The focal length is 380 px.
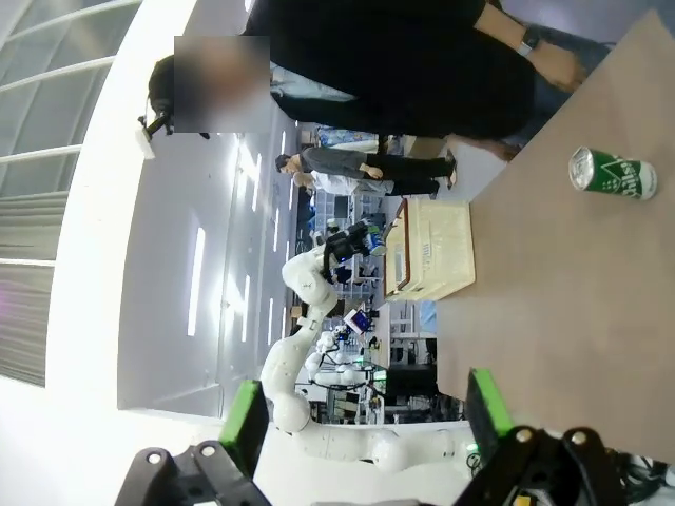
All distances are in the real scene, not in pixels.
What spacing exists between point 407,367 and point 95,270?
2.705 metres

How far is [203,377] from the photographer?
345.4cm

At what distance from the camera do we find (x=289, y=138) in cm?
658.9

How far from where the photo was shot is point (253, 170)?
5071mm

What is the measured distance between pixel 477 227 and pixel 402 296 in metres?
0.355

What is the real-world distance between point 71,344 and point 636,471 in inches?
108.15

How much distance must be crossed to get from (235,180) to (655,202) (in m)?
4.522

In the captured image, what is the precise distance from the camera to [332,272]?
1217 millimetres

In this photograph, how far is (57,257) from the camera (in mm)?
2099

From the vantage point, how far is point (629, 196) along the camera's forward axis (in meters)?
0.426

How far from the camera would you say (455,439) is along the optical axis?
107.6 centimetres

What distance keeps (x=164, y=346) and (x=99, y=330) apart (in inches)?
27.43

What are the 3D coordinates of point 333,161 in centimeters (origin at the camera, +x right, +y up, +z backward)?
(-7.4, 83.1, -305.0)

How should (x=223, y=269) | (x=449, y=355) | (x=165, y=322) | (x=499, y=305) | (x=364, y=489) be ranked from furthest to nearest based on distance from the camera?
(x=223, y=269) > (x=165, y=322) > (x=364, y=489) > (x=449, y=355) > (x=499, y=305)

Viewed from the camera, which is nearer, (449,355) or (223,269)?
(449,355)

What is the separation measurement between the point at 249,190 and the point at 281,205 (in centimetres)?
178.2

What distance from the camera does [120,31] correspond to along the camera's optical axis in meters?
3.470

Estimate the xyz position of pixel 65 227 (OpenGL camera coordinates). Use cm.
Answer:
(-190.8, 25.0, -214.3)

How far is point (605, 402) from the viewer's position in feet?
1.498

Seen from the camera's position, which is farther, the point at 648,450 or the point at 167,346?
the point at 167,346

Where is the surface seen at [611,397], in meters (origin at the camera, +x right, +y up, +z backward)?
(0.400, -0.201, -0.446)

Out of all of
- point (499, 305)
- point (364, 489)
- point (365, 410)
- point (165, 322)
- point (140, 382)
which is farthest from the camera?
point (365, 410)

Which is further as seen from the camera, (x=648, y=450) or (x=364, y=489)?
(x=364, y=489)
